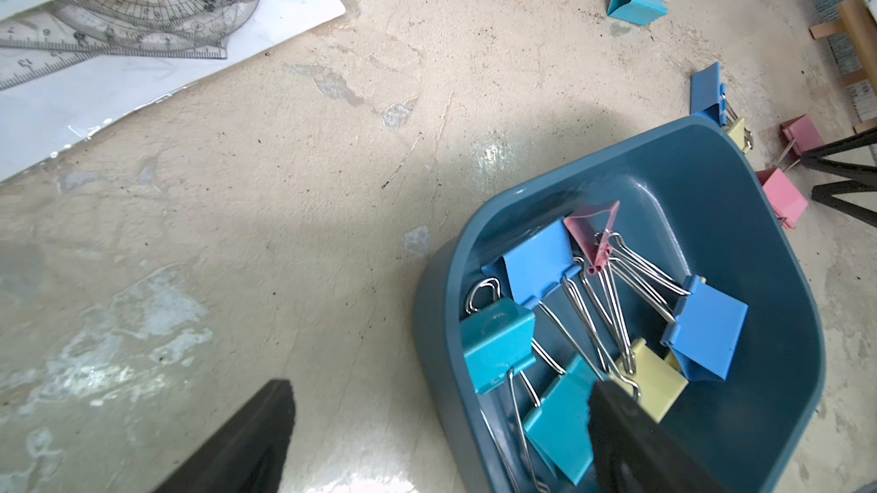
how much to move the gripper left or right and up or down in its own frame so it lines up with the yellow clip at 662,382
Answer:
12.4 centimeters to the right, 10.0 centimeters down
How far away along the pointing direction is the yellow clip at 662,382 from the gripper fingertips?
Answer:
8.0 centimeters
